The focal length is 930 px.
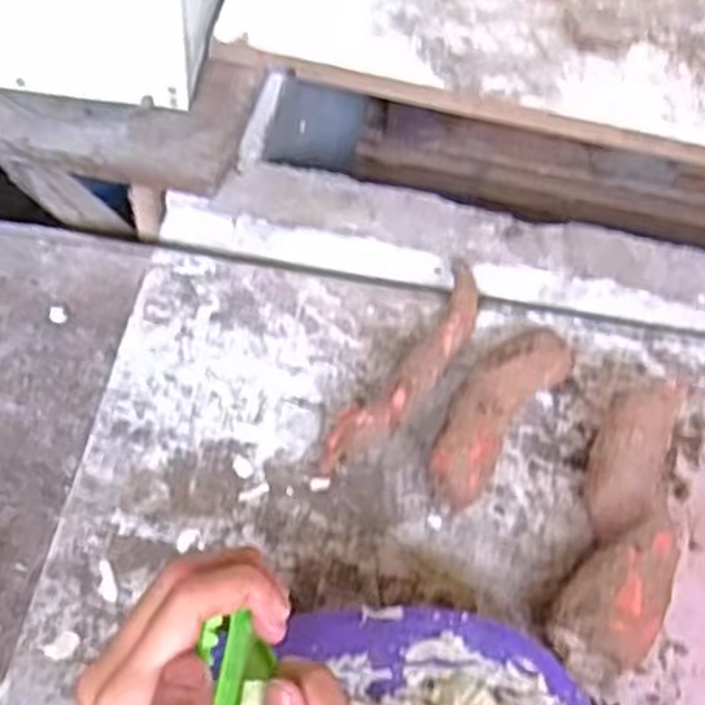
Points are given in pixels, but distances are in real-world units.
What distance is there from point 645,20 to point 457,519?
621 millimetres

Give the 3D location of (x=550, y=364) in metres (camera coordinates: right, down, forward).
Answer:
(0.153, 0.010, 0.723)

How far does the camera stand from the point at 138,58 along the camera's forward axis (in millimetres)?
816

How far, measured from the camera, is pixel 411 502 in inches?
26.97

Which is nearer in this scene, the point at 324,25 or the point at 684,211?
the point at 324,25

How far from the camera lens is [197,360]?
740 mm

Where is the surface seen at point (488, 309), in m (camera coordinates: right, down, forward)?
(0.117, -0.037, 0.806)

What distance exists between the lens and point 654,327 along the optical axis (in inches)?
31.92

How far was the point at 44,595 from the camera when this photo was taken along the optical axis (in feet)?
2.03

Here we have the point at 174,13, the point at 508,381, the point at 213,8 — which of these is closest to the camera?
the point at 508,381

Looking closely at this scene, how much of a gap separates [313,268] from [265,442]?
189 millimetres

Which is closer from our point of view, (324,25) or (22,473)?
(22,473)

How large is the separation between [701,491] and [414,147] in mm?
1110

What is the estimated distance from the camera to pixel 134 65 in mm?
823

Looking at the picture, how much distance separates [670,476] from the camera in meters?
0.72

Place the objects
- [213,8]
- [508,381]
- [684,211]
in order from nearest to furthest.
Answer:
[508,381] < [213,8] < [684,211]

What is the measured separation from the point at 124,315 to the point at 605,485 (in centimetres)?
39.8

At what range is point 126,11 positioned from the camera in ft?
2.57

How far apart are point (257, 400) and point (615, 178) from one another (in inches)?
45.53

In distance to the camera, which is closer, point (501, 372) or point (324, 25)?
point (501, 372)

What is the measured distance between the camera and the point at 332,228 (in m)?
0.83

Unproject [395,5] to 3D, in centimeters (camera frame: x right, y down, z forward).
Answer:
(4.4, -35.5, 95.6)

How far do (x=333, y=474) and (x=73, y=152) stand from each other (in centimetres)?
38.0
